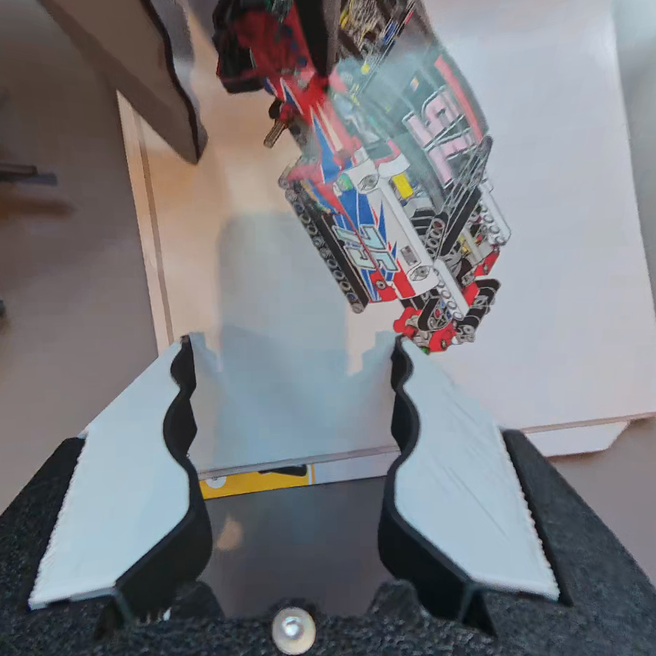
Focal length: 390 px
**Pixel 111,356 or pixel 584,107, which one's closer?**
pixel 111,356

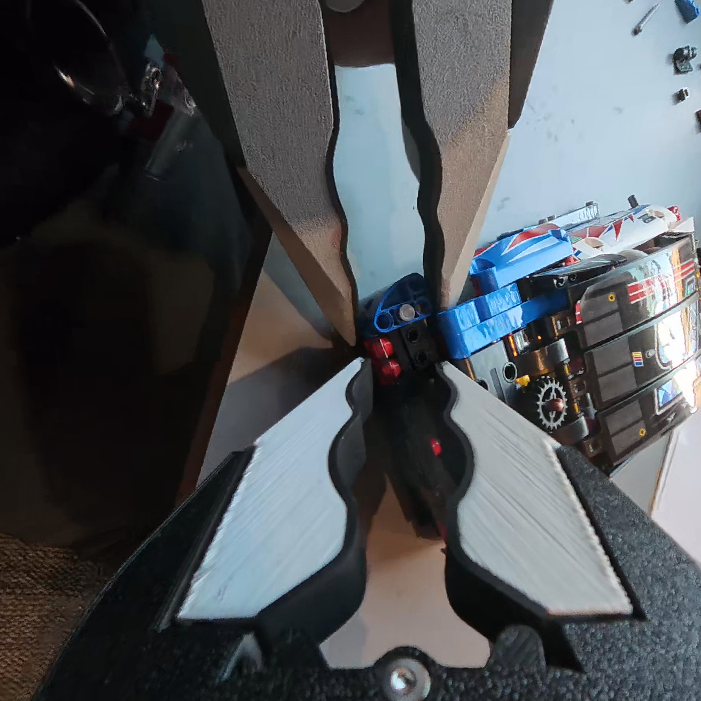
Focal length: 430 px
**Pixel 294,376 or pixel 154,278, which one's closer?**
pixel 294,376

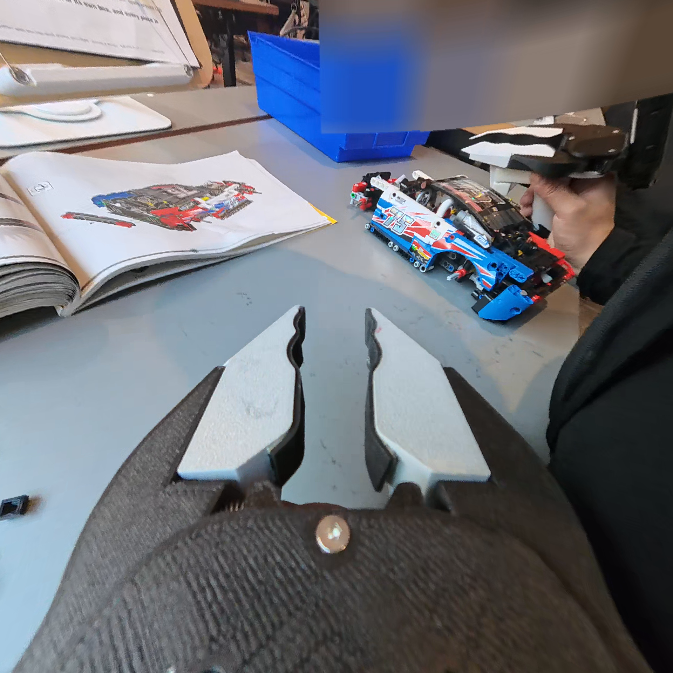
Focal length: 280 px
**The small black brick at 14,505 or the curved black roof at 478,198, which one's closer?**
the small black brick

